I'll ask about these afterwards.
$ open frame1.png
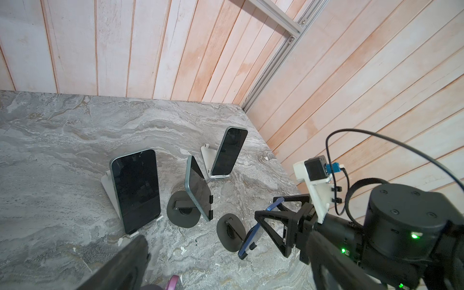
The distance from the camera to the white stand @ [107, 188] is 328mm.
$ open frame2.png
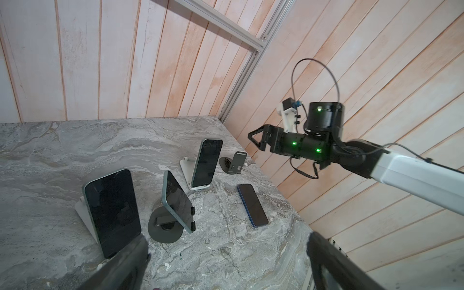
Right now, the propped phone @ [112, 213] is 280mm from the gripper tips.
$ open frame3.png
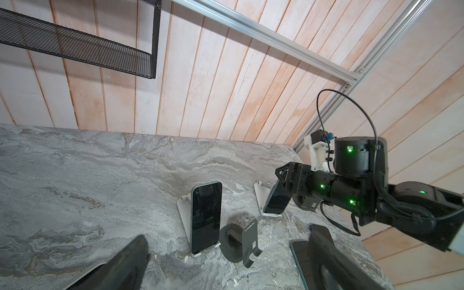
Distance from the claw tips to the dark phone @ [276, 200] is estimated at 419mm.
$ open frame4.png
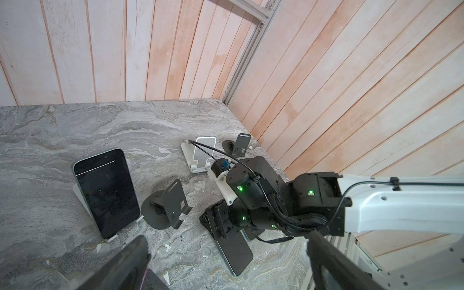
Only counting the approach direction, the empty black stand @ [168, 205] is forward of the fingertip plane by 181mm.
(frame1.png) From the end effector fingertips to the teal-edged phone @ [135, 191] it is 250mm.
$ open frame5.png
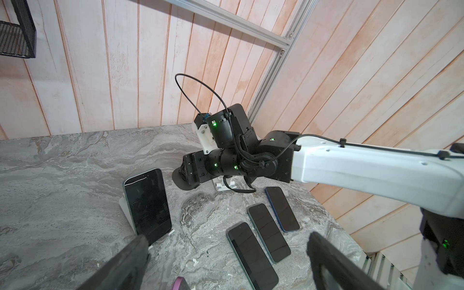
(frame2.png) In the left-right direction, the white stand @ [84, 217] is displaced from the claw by 278mm left.
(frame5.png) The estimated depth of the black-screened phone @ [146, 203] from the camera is 318mm.
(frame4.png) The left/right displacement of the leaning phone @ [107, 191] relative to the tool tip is 200mm left.
